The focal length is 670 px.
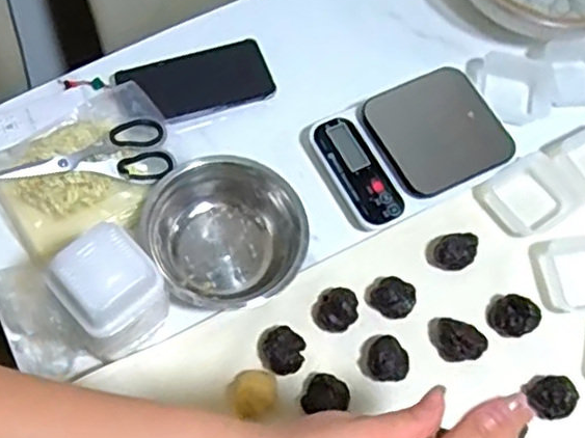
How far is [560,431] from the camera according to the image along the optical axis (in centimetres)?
62.4

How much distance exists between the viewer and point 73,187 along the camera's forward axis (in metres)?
0.619

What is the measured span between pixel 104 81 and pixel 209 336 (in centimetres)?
29.7

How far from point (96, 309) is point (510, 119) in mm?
496

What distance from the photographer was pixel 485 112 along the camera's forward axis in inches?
28.08

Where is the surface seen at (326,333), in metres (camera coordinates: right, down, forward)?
(0.031, 0.108, 0.627)

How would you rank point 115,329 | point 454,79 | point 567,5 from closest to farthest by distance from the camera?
point 115,329
point 454,79
point 567,5

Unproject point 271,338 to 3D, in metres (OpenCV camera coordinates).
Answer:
(-0.019, 0.109, 0.598)

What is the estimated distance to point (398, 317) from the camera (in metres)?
0.635

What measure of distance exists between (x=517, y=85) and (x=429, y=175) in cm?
17.1

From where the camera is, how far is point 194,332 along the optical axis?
0.611 meters

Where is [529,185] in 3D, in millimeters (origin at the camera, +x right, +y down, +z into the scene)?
(234, -31, 721)

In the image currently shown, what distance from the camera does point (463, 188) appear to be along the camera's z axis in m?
0.705

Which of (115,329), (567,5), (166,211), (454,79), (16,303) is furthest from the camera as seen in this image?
(567,5)

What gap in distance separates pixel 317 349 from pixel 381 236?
5.45 inches

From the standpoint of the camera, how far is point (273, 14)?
761 millimetres

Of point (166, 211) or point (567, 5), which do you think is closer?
point (166, 211)

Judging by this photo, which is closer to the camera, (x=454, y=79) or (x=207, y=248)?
(x=207, y=248)

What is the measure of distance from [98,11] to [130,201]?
34.7 centimetres

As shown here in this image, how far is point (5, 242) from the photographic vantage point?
24.31 inches

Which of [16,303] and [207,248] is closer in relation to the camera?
[16,303]

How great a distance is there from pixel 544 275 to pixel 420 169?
0.520 feet

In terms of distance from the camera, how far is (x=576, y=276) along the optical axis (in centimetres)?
68.7
